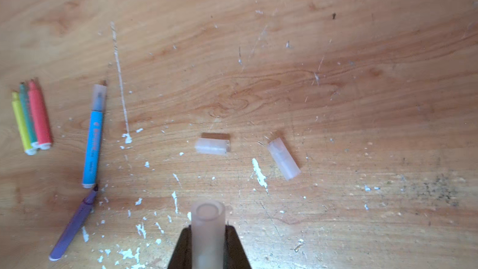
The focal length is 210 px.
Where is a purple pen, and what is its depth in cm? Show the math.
Location: (82, 213)
Opposite edges: (52, 260), (97, 187)
Apparent size = sqrt((97 - 52)**2 + (260 - 187)**2) = 86 px
Actual size ~ 11.8 cm
Distance = focal length * actual size / apparent size = 210 * 11.8 / 86 = 28.8 cm
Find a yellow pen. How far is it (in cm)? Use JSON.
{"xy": [17, 106], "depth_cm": 35.2}
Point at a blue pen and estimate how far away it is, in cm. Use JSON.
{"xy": [98, 103], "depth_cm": 28.7}
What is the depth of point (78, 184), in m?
0.299
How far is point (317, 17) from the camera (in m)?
0.205
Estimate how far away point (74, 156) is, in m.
0.308
